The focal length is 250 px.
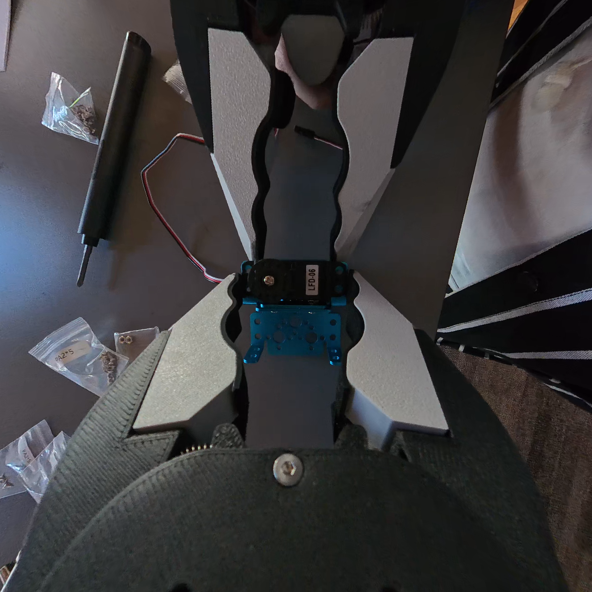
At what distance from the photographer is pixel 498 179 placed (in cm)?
17.3

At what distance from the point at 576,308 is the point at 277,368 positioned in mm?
182

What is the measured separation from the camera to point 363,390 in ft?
0.227

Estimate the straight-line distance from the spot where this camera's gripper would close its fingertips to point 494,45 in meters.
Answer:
0.194

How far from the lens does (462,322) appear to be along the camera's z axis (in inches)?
9.94

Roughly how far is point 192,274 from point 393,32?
166 millimetres

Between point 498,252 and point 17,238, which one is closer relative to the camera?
point 498,252

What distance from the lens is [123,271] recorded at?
0.194 metres

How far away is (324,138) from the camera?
0.561 feet

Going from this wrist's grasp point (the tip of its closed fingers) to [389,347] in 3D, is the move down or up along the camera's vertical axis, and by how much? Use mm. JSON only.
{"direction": "down", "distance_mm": 32}

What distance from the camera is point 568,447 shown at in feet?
3.416

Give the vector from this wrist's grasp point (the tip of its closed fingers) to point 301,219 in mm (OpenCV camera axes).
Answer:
(4, -39, 21)

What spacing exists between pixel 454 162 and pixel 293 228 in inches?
4.40

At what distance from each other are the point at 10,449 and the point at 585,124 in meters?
0.439

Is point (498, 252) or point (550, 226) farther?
point (498, 252)

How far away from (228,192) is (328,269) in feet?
0.206

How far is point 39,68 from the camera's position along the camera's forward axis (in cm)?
21.4

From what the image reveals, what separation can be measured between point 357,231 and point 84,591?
13.5 centimetres

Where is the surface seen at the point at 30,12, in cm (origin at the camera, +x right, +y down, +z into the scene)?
(-23.2, -24.8, 21.7)

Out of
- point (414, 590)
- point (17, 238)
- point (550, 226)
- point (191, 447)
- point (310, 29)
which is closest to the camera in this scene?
point (414, 590)

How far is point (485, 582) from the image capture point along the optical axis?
0.037 metres

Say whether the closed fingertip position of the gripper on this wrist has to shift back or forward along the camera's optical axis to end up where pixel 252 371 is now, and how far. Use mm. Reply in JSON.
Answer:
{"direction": "forward", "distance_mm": 22}

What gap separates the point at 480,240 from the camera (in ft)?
0.654

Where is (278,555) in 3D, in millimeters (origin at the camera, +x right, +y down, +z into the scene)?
(-3, 42, 40)

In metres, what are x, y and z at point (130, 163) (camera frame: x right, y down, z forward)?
(-0.131, -0.105, 0.197)

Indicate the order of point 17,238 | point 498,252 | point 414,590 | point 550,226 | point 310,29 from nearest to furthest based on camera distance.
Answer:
point 414,590 < point 310,29 < point 550,226 < point 498,252 < point 17,238

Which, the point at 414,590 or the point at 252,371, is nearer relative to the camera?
the point at 414,590
